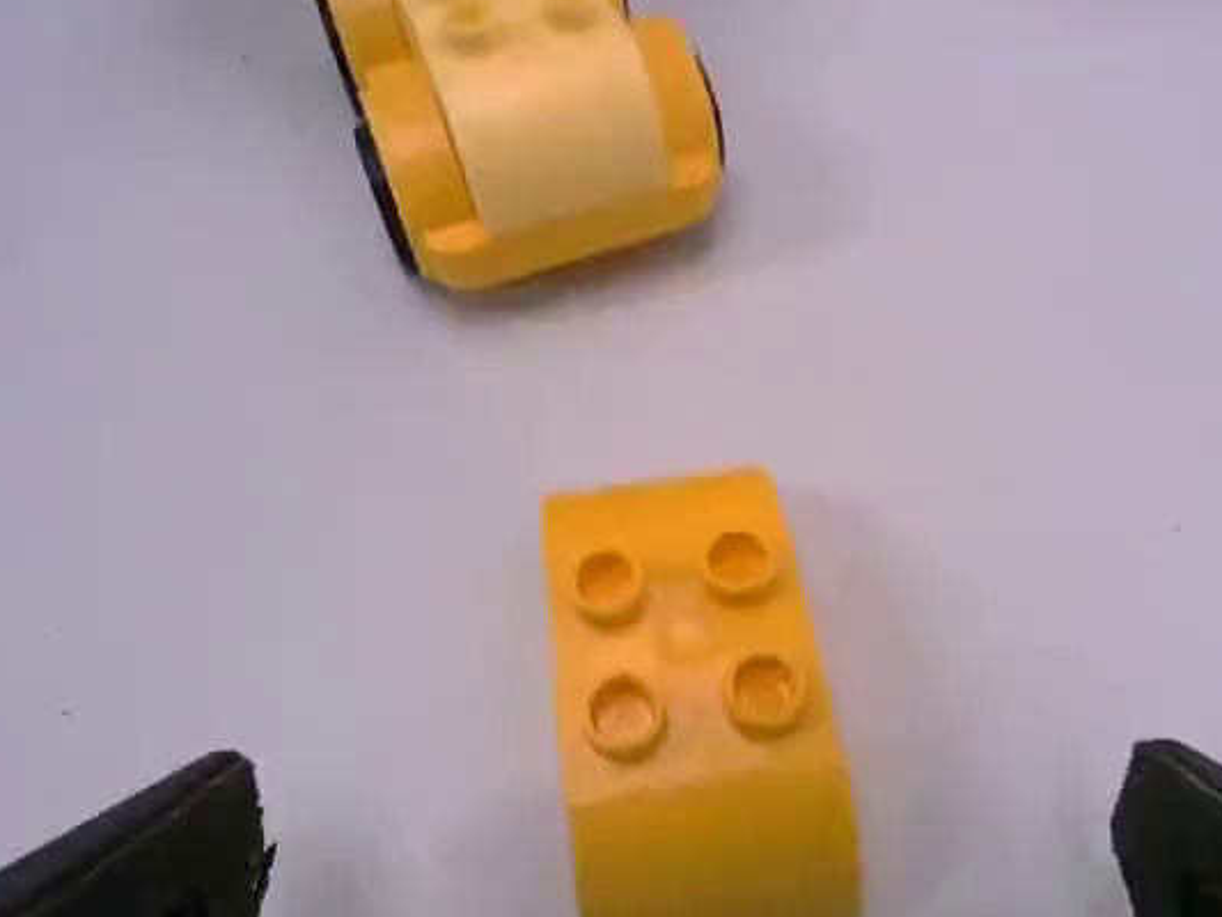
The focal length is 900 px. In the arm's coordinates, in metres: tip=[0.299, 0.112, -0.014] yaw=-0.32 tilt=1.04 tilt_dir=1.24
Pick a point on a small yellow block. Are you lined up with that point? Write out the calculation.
Small yellow block: pixel (688, 711)
Where the gripper would land if it went straight down: (694, 809)
Offset right in the picture ≈ -0.001 m
Offset up in the picture ≈ 0.010 m
Picture right, in the arm's axes = (cos(yaw), sin(yaw)) = (cos(-0.32), sin(-0.32)) = (0.949, -0.315)
Picture up, in the arm's axes = (-sin(yaw), cos(yaw)) = (0.315, 0.949)
Move = offset right * picture right + offset up * picture up = -0.001 * (0.949, -0.315) + 0.010 * (0.315, 0.949) = (0.002, 0.010) m
New position = tip + move = (0.299, 0.112) + (0.002, 0.010) = (0.301, 0.122) m
Length of the move = sqrt(0.002^2 + 0.010^2) = 0.010 m
Lined up (within 0.02 m)? 0.010 < 0.02, so yes
